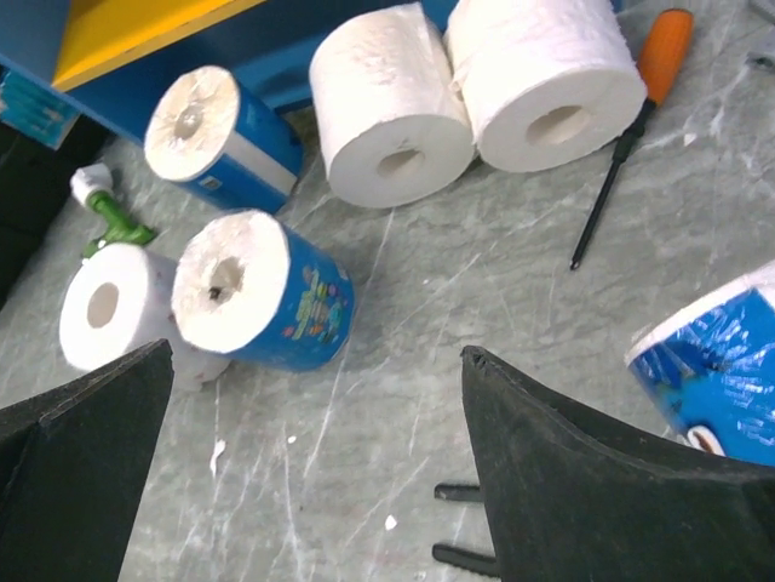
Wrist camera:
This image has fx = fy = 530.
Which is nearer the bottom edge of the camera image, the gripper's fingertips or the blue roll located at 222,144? the gripper's fingertips
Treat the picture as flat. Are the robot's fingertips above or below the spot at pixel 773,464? above
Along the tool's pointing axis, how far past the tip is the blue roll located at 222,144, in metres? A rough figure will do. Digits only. 0.28
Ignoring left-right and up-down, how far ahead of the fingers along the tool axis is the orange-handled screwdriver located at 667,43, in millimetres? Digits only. 268
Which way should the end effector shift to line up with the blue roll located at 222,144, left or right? left
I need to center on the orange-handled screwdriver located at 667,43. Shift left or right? right
